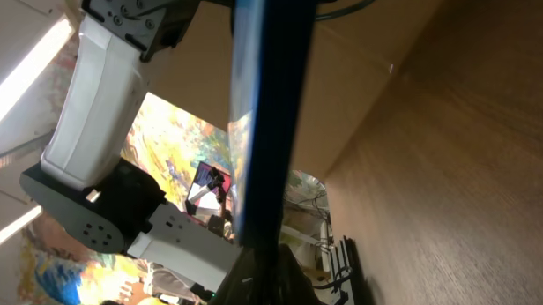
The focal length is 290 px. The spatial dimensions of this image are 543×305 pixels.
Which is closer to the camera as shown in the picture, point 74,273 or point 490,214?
point 490,214

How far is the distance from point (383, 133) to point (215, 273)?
1.655 feet

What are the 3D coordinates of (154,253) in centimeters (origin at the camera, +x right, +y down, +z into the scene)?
(-14.1, 12.2, 34.6)

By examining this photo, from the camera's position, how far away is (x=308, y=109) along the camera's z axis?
32.86 inches

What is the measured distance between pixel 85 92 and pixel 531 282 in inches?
17.38

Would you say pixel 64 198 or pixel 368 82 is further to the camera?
pixel 368 82

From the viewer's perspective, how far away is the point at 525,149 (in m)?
0.323

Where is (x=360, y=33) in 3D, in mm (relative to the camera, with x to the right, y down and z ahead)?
(231, -308, 741)

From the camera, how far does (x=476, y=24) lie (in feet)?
1.706

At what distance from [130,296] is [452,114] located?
3.513m

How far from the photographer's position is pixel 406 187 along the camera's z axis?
1.636ft

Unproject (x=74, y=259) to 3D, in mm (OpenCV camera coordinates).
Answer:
(-2026, 1103, 2925)

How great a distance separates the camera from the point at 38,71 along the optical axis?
1959mm

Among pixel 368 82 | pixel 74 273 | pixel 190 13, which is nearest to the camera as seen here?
pixel 190 13

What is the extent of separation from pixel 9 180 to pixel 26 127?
483mm

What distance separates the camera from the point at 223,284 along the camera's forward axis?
0.065m

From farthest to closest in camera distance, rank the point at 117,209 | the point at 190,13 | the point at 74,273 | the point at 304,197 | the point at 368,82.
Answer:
the point at 74,273 > the point at 304,197 > the point at 368,82 > the point at 117,209 > the point at 190,13

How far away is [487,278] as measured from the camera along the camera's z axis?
30.0 centimetres

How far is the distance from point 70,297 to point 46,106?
205.1 centimetres

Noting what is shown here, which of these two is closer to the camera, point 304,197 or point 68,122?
point 68,122

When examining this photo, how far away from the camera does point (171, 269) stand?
1.176ft

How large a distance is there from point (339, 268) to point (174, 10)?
1.653 feet

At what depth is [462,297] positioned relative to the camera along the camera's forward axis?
317 mm
